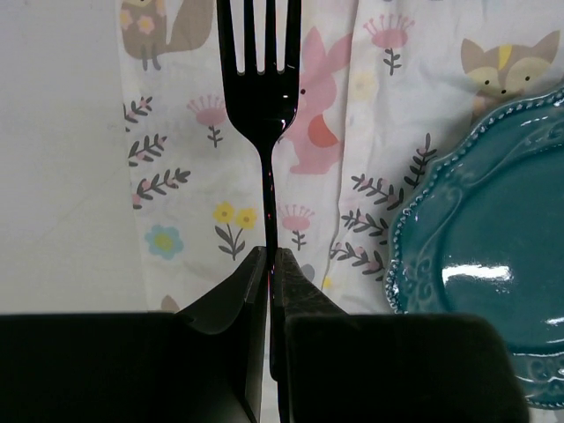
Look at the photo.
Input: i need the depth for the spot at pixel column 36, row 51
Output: 196 millimetres
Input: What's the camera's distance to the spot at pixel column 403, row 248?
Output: 192 millimetres
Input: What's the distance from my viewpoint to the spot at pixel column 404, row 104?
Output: 183 millimetres
